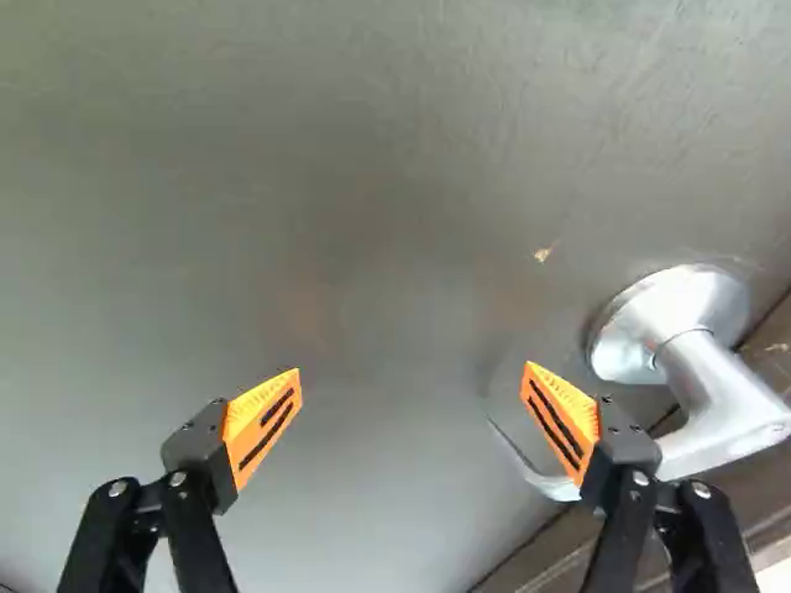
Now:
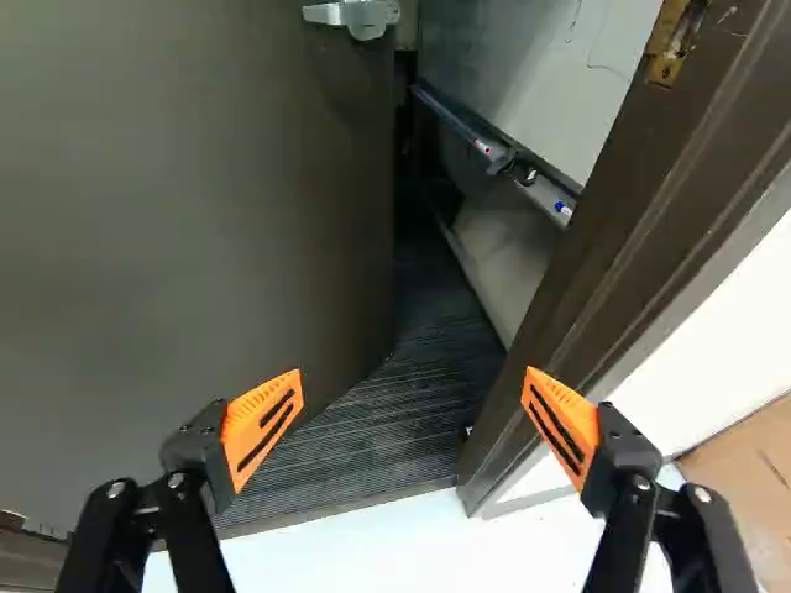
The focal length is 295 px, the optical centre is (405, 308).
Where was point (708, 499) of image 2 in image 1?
on the gripper
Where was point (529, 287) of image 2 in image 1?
hidden
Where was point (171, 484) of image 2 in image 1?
on the gripper
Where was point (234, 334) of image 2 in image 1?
hidden
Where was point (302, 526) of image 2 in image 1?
out of view
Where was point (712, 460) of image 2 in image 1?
out of view
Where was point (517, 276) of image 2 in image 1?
hidden
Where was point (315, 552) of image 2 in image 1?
out of view
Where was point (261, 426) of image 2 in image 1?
on the gripper
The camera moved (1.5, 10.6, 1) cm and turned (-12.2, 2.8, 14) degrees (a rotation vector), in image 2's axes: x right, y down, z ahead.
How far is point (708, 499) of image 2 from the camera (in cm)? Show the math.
Same point in image 1: it moves with the camera, so can't triangulate
Depth ≈ 9.5 cm
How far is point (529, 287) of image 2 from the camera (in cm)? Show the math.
Same point in image 1: hidden, so can't triangulate
Depth ≈ 113.3 cm
